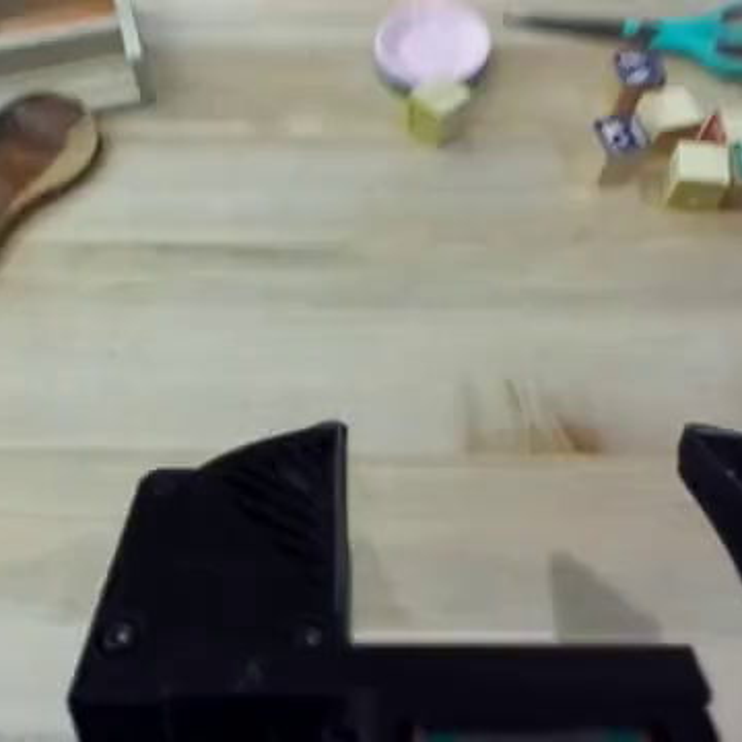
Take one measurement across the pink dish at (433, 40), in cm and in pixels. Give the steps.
Actual size ≈ 7.9 cm
Opposite edges: (376, 44), (489, 44)
Size in the image = 489 - 376 = 113 px
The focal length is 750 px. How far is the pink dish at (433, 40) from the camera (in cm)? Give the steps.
Depth = focal length · actual size / size in the image = 750 · 7.9 / 113 = 52.4 cm
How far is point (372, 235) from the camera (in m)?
0.468
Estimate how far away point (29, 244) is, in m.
0.468
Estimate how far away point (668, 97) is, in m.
0.476
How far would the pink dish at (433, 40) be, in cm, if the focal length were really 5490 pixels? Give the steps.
Depth = focal length · actual size / size in the image = 5490 · 7.9 / 113 = 383.8 cm
